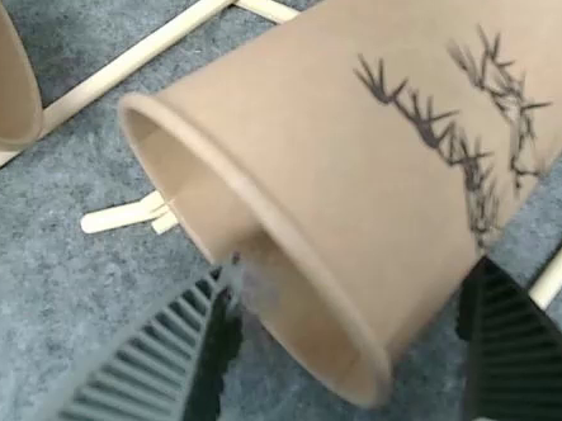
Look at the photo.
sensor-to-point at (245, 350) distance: 15.3 cm.
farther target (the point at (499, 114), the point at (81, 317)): The point at (81, 317).
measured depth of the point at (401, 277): 8.9 cm.
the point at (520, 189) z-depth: 10.6 cm.
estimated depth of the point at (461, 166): 9.5 cm.
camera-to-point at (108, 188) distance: 16.2 cm.
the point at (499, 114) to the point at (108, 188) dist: 10.8 cm.
